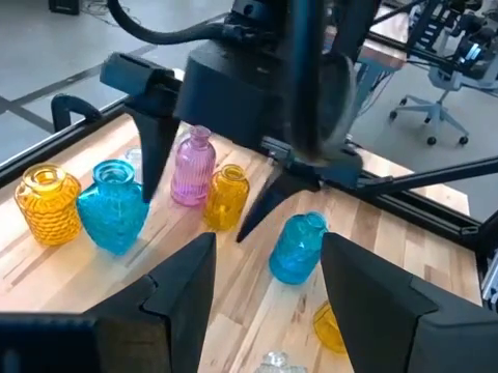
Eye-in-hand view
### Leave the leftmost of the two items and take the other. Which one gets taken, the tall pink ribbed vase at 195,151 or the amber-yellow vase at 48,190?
The tall pink ribbed vase

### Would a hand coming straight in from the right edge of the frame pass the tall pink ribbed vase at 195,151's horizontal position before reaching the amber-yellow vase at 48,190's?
Yes

